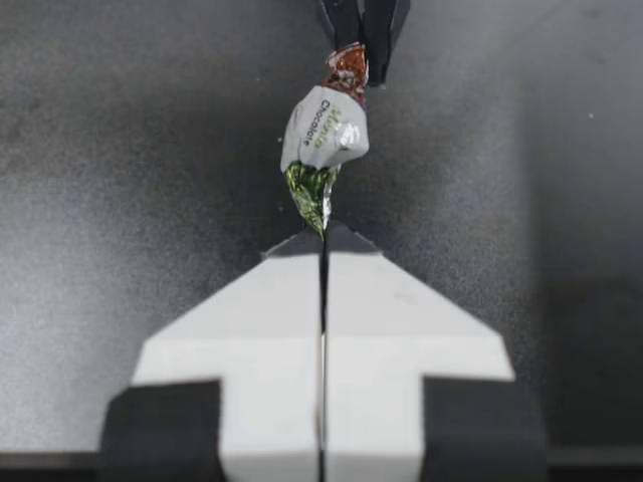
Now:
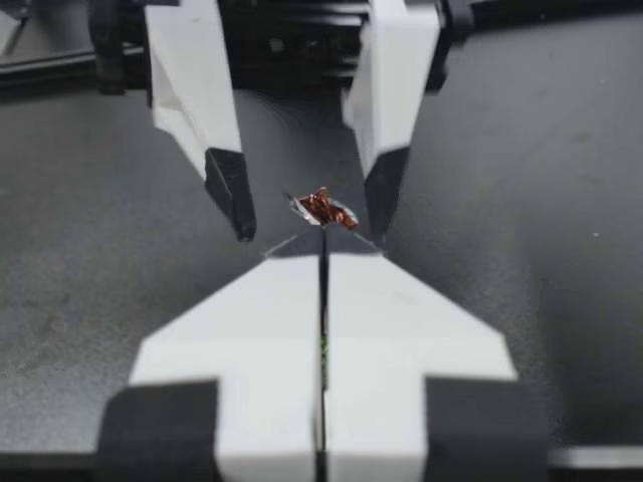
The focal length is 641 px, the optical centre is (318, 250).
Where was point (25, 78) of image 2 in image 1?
out of view
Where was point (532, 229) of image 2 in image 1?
[532, 100]
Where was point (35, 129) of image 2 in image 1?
out of view
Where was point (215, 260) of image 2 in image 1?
[203, 85]
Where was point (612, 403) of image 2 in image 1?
[579, 278]
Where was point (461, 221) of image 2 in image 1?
[463, 81]
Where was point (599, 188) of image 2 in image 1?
[602, 67]
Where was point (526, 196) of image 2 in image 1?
[531, 64]
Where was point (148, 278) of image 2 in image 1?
[129, 94]
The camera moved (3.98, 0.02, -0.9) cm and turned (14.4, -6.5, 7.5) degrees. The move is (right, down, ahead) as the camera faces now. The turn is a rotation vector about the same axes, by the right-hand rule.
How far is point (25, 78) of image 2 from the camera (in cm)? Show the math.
Same point in image 1: out of view, so can't triangulate
Estimated depth ≈ 62.4 cm
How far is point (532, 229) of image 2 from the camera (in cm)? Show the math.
Same point in image 1: (532, 100)
Lens distortion: small
Corrected for the turn = (532, 100) rotated by (-14.4, 6.5, -7.5) degrees = (596, 229)
Disparity in x = 596 - 532 = 64 px
Pixels from centre = 596 - 318 = 278 px
Depth = (focal length · move right - pixels from centre · move ahead) / disparity = (641 · 3.98 - 278 · (-0.9)) / 64 = (2551.18 - (-250.2)) / 64 = 2801.38 / 64 = 43.8 cm
